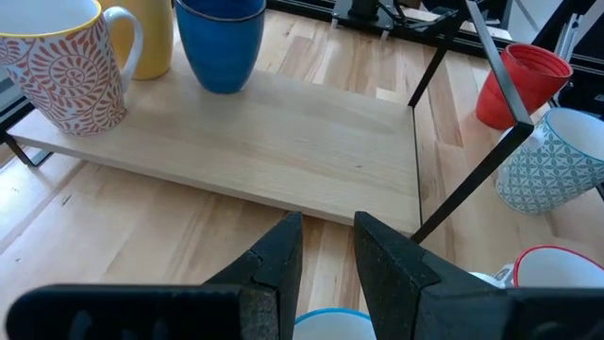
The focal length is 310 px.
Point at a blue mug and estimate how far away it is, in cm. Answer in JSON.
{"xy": [221, 24], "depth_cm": 28.1}
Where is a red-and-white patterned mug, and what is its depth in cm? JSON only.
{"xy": [58, 56], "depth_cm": 22.7}
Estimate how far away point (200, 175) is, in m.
0.29
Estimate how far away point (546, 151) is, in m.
0.31
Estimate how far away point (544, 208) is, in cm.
35.4
